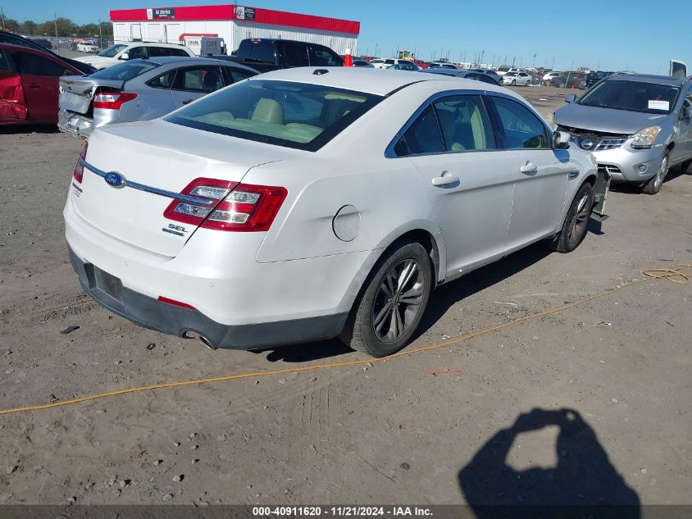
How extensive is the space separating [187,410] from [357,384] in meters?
0.98

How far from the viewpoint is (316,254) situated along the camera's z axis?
9.76 feet

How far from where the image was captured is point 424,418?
10.5ft

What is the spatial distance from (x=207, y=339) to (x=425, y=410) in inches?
50.1

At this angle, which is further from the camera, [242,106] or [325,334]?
[242,106]

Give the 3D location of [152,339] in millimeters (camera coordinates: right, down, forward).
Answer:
(-1228, 511, 3737)

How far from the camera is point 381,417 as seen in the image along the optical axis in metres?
3.18

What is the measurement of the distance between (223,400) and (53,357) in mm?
1101

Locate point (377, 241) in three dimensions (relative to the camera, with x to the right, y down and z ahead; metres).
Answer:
(0.17, -0.10, 3.25)

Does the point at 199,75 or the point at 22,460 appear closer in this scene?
the point at 22,460

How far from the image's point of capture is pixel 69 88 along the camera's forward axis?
30.3 feet

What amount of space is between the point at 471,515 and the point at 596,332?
234 cm

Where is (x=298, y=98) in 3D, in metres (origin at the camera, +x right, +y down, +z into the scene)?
(-0.31, -1.04, 3.81)

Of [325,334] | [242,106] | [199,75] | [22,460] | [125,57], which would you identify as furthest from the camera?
[125,57]

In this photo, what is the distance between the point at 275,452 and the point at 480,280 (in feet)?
9.79

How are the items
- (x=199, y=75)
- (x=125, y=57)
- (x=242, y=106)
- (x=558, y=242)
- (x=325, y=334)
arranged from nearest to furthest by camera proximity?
1. (x=325, y=334)
2. (x=242, y=106)
3. (x=558, y=242)
4. (x=199, y=75)
5. (x=125, y=57)

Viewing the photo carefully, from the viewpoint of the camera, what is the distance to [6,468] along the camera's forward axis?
2585 mm

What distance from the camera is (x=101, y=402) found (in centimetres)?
310

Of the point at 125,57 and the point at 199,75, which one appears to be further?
the point at 125,57

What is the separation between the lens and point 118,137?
3.20 m

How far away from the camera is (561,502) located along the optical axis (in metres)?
2.69

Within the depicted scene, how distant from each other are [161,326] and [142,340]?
82 cm

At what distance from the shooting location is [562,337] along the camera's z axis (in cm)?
429
